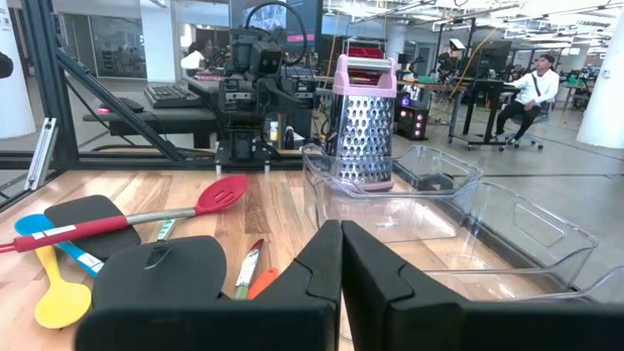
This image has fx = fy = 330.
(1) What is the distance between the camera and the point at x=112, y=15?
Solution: 159.1 inches
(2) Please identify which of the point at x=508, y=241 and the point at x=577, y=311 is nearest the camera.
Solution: the point at x=577, y=311
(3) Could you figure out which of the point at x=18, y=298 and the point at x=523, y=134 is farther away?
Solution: the point at x=523, y=134
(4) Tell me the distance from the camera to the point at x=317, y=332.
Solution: 1.4 inches
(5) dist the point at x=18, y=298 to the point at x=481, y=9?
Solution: 227.4 inches
